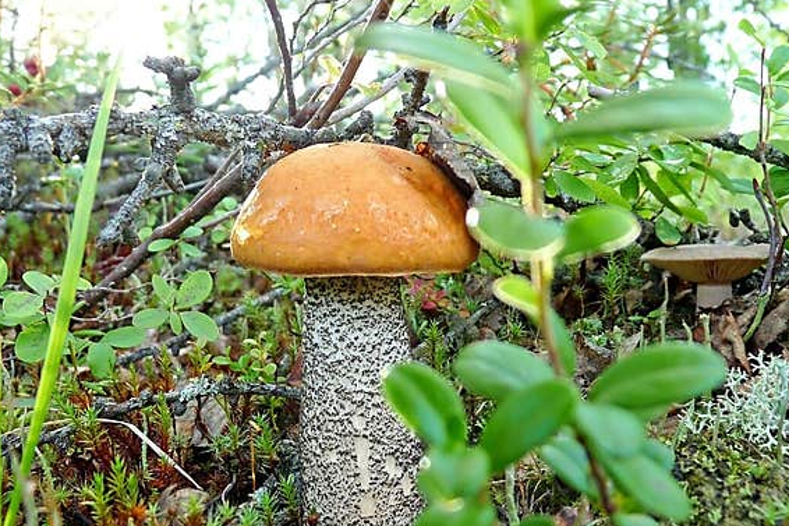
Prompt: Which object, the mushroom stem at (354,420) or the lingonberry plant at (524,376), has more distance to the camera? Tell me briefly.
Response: It's the mushroom stem.

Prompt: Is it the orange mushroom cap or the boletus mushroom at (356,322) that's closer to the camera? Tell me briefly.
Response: The orange mushroom cap is the nearer one.

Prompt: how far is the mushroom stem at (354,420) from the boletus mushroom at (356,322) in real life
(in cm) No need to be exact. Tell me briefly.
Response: ~3 centimetres

